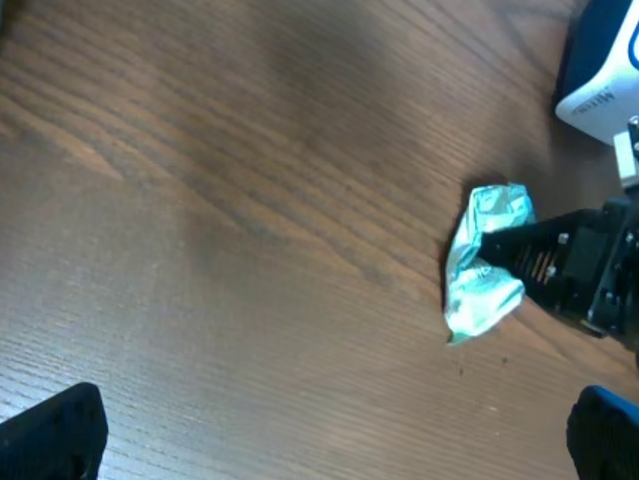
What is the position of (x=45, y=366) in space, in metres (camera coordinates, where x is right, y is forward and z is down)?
(-0.148, 0.268, 0.069)

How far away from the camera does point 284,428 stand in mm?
303

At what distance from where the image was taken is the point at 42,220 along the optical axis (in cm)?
27.5

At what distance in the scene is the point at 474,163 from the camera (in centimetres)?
36.6

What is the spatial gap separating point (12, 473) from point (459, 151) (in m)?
0.342

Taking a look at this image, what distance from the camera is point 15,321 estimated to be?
266mm

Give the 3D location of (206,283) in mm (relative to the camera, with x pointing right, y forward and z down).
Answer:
(-68, 298, 26)

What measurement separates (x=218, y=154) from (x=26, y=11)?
13.3 cm

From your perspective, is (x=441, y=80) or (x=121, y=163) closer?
(x=121, y=163)

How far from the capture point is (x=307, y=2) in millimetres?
338

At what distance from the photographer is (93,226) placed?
11.13 inches

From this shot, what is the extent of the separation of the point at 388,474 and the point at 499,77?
0.306 meters

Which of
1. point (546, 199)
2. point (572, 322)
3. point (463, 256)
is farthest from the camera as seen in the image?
point (546, 199)

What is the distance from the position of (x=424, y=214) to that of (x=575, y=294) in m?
0.125

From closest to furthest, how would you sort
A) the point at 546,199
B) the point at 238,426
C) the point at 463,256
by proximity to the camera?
the point at 238,426, the point at 463,256, the point at 546,199

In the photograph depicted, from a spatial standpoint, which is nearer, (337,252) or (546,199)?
(337,252)

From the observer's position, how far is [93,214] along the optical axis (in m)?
0.283

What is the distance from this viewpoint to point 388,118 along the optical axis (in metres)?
0.348

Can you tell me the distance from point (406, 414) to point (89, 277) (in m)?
0.218

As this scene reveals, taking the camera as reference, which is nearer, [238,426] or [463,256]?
[238,426]

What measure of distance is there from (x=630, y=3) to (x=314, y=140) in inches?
9.66

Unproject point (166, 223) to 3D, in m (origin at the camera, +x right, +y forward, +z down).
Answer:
(-0.091, 0.294, -0.010)

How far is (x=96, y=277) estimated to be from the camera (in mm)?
280
